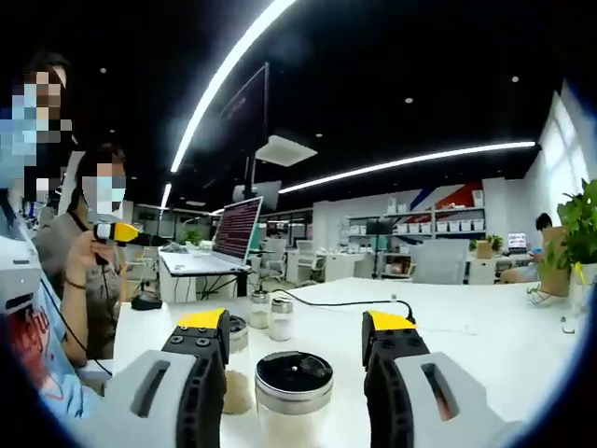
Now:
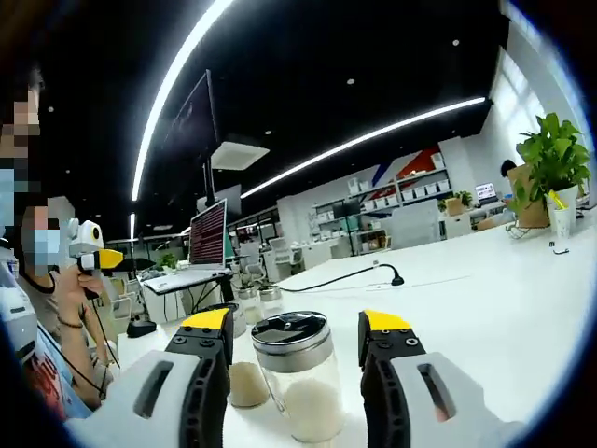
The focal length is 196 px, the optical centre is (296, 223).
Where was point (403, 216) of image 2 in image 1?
[432, 248]
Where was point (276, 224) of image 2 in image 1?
[308, 225]
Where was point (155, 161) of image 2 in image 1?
[201, 141]
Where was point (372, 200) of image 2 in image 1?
[406, 223]
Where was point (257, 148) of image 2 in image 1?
[305, 148]
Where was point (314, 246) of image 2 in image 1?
[339, 257]
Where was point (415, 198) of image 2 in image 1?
[448, 231]
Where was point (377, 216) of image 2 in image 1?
[407, 240]
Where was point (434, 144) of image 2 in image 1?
[478, 180]
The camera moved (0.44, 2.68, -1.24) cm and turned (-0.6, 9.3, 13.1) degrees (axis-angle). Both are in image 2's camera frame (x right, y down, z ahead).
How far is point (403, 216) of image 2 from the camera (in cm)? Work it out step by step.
Match in image 1: (432, 248)
Lens distortion: too large to triangulate
Estimated depth: about 140.1 cm
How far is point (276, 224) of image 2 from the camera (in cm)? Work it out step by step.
Match in image 1: (308, 225)
Lens distortion: small
Without the rotation = (308, 225) rotated by (0.6, -9.3, -13.1) degrees = (276, 224)
Shift in x = 276 - 276 = 0 px, too small to triangulate
Estimated depth: about 566.8 cm
